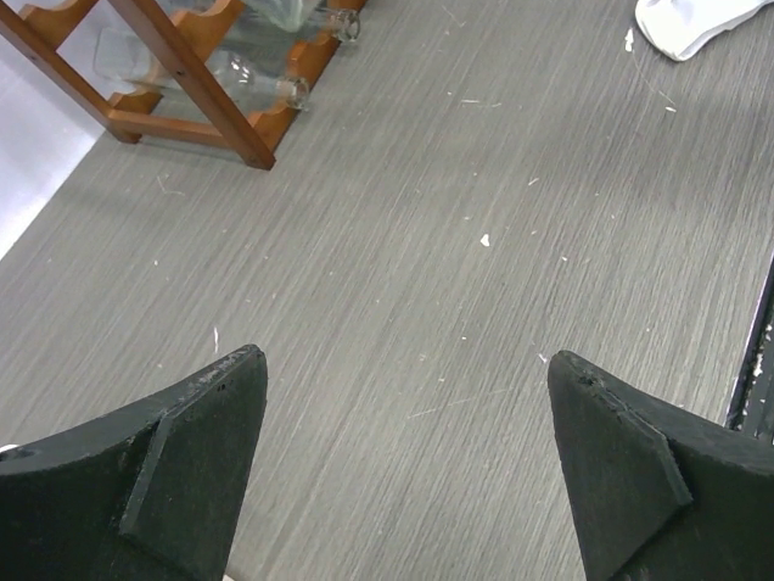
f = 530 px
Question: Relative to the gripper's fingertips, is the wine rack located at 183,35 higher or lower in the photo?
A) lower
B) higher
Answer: B

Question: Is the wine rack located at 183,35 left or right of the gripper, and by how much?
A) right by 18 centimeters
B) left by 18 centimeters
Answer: B

